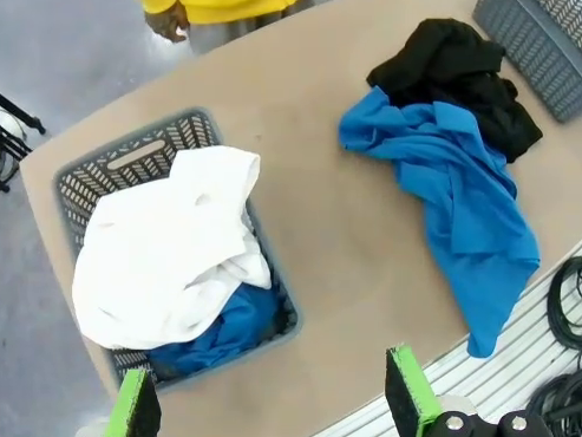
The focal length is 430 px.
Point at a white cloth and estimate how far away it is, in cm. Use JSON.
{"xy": [170, 248], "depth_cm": 42.4}
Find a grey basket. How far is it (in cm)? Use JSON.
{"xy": [548, 50], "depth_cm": 56.4}
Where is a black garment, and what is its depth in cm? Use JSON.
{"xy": [446, 64], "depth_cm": 55.5}
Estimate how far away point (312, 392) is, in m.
0.552
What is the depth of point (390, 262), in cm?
59.0
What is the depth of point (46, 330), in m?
1.426
